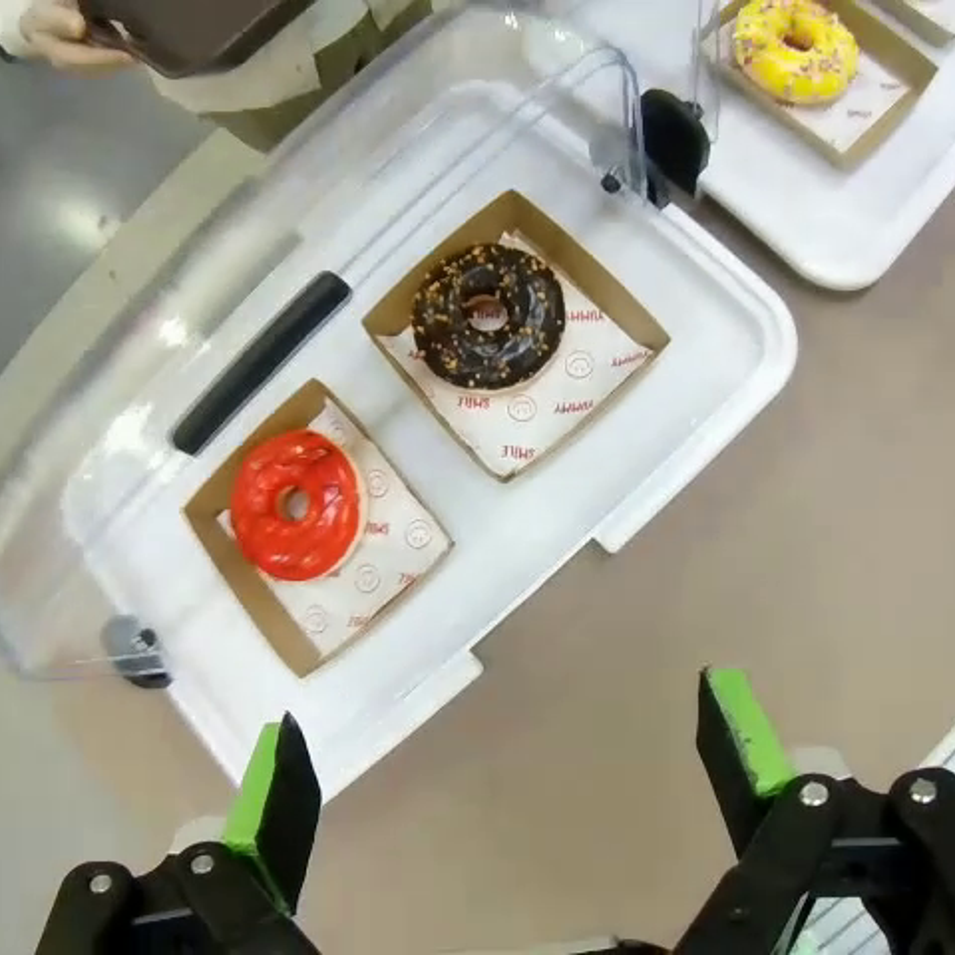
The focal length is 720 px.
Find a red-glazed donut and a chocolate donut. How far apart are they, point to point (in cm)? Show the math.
Red-glazed donut: pixel (295, 548), depth ≈ 43.1 cm
Chocolate donut: pixel (484, 279), depth ≈ 41.9 cm
Difference across the image ≈ 19.8 cm
Depth difference = 43.1 - 41.9 = 1.2 cm
Total distance = sqrt(difference across the image^2 + depth difference^2) = sqrt(19.8^2 + 1.2^2) = 19.8 cm
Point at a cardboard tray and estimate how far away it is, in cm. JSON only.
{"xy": [506, 213], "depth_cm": 42.7}
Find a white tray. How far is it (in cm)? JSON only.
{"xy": [727, 363], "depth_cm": 40.0}
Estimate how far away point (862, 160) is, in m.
0.385
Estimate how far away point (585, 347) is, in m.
0.418
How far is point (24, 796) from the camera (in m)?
1.461
